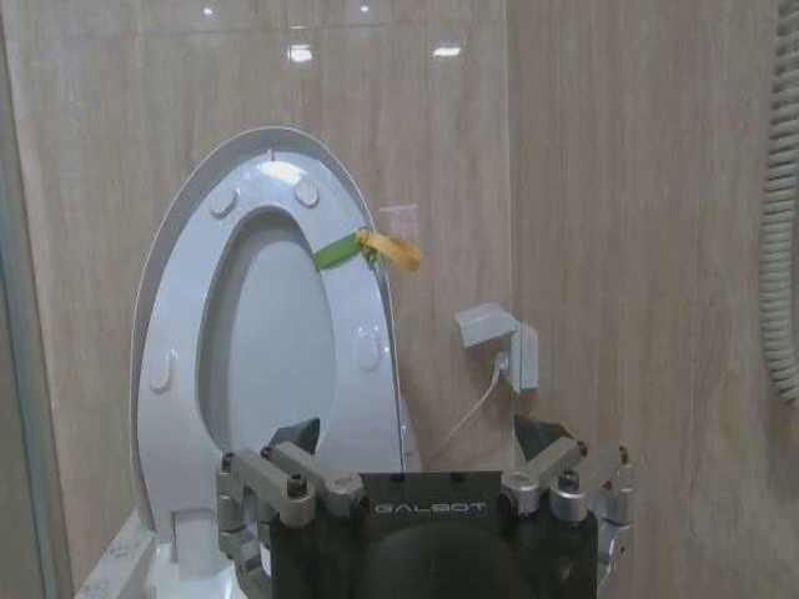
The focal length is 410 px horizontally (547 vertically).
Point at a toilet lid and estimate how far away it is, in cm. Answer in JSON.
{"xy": [254, 343], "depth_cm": 63.3}
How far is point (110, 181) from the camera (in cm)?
85.8
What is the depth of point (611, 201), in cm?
54.2
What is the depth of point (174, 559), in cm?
59.3
